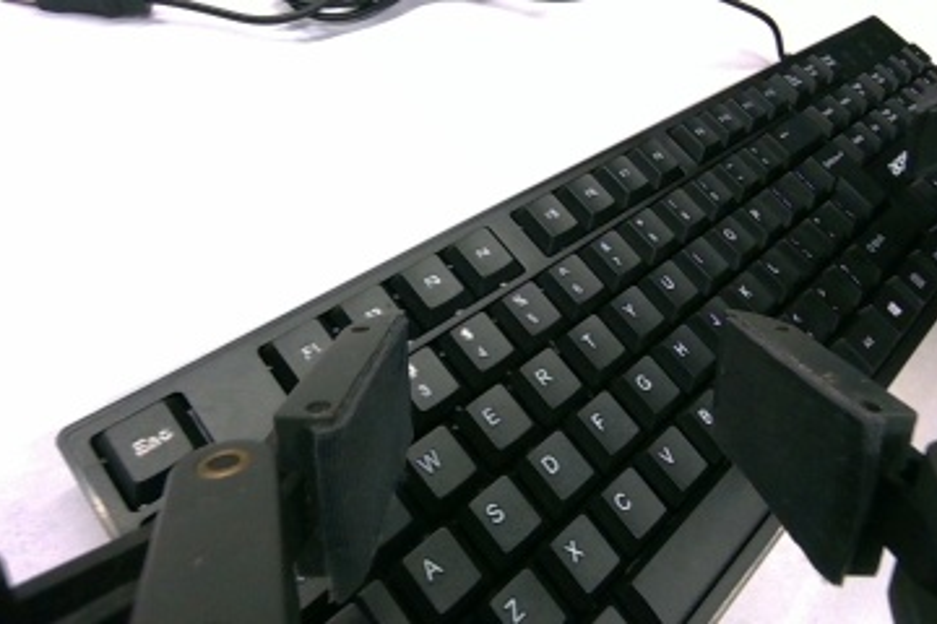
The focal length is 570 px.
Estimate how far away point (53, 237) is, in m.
0.158
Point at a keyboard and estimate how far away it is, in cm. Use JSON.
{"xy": [576, 513], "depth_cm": 14.2}
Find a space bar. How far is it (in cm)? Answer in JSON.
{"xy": [665, 591], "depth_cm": 13.6}
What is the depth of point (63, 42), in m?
0.193
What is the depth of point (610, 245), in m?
0.182
